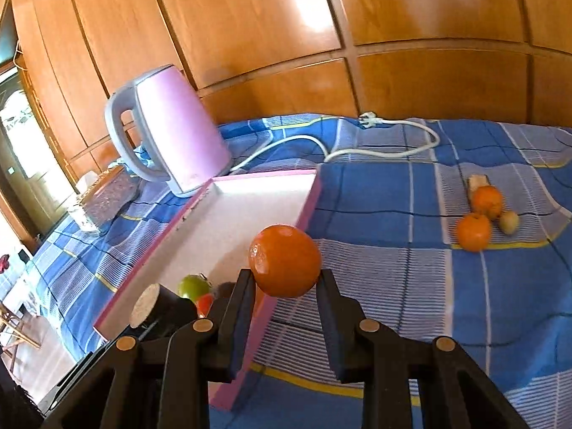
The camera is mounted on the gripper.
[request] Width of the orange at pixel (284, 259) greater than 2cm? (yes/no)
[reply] Yes.
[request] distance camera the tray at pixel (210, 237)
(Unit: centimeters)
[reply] 34.1cm.
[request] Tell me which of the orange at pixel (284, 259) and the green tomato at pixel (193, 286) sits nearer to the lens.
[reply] The orange.
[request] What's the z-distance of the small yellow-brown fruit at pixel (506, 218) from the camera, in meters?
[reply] 0.197m.
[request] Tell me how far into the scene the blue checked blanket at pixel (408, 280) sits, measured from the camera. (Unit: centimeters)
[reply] 20.9cm.
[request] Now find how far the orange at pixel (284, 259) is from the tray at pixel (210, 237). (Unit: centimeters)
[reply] 25.4cm.
